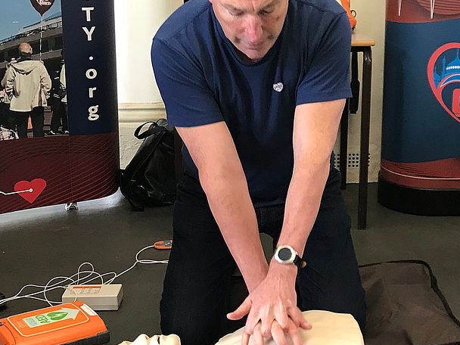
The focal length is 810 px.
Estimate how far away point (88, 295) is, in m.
2.367
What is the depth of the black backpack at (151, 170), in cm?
322.3
